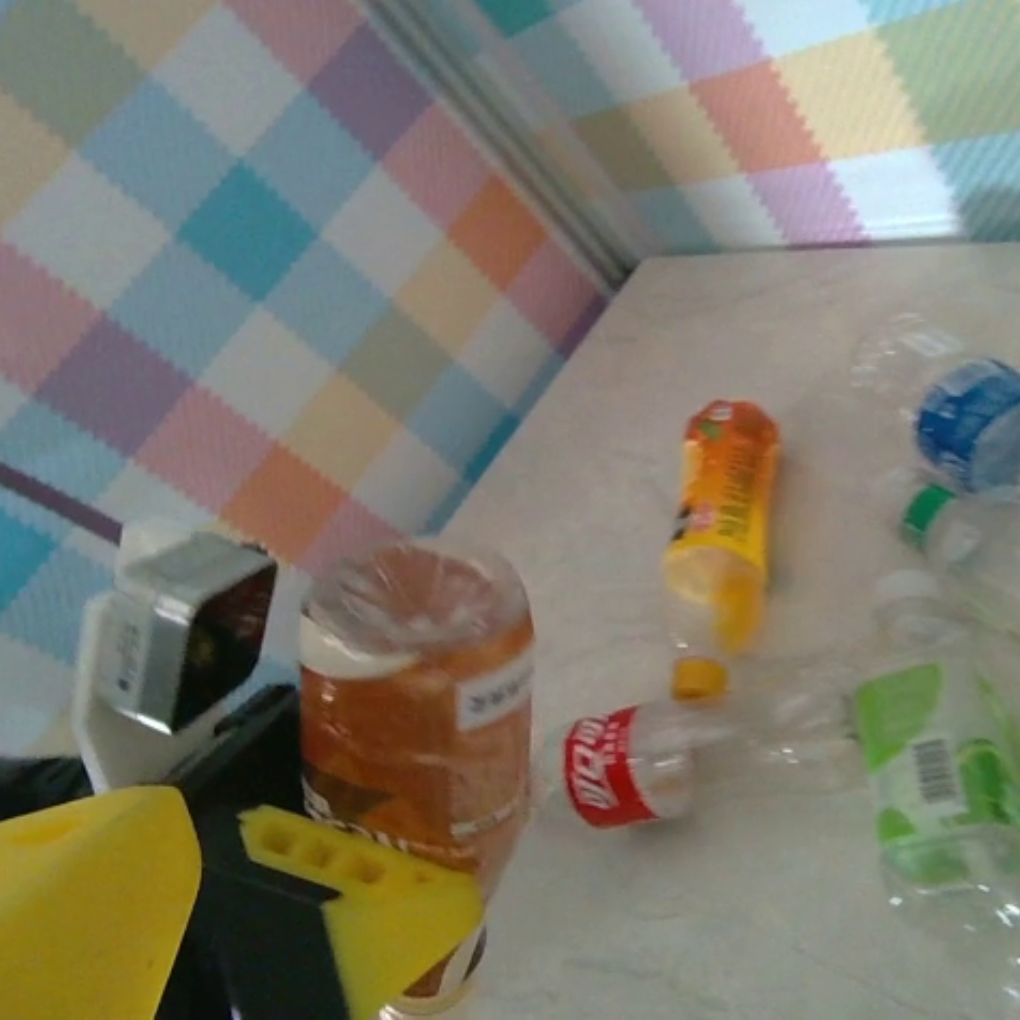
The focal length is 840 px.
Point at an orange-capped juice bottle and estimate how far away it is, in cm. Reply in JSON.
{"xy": [716, 558], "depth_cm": 49.1}
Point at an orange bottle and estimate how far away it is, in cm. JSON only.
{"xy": [416, 633], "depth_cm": 19.6}
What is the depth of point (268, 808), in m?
0.221
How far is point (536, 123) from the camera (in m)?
0.811
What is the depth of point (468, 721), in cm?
19.9
